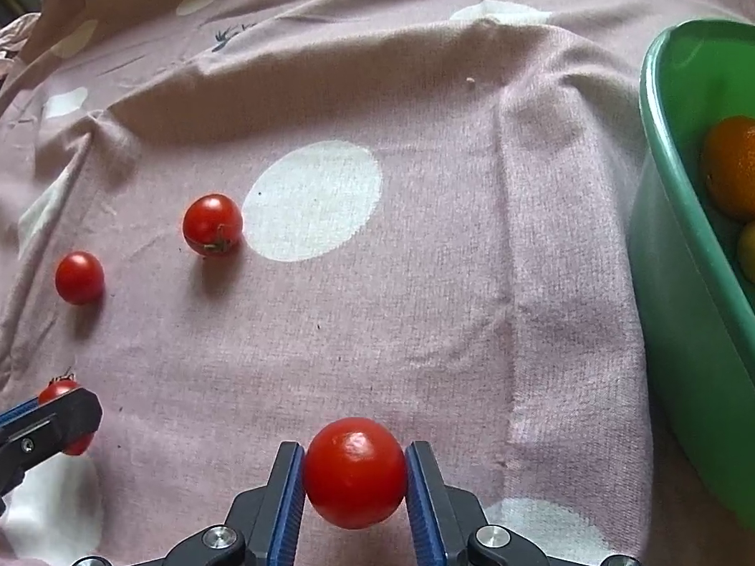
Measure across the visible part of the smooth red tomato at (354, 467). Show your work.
Real span ≈ 3.0 cm
Opposite edges: (354, 418), (354, 529)
Apparent span = 529 - 418 = 111 px
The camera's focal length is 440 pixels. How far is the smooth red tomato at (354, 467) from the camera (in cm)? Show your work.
Distance from the camera = focal length × real span / apparent span = 440 × 3.0 / 111 = 11.9 cm
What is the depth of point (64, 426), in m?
0.138
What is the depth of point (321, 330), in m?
0.167
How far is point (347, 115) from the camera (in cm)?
20.4
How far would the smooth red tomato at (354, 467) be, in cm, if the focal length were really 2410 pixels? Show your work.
Distance from the camera = focal length × real span / apparent span = 2410 × 3.0 / 111 = 65.1 cm
